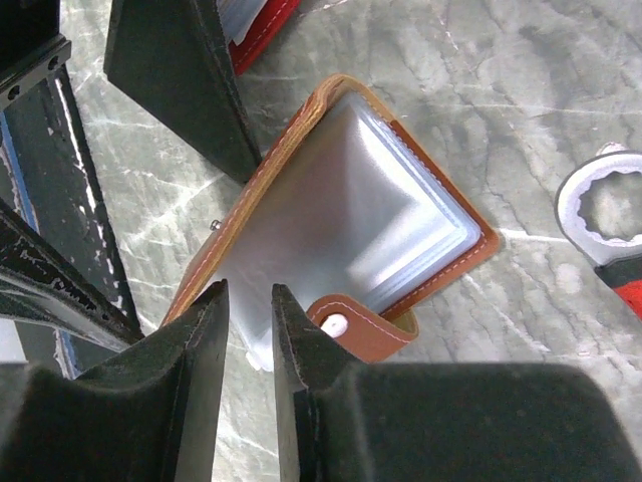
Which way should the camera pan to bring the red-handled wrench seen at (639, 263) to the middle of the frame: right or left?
right

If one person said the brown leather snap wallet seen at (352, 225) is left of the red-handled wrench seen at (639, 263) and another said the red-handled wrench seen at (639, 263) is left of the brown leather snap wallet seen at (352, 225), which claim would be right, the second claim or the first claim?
the first claim

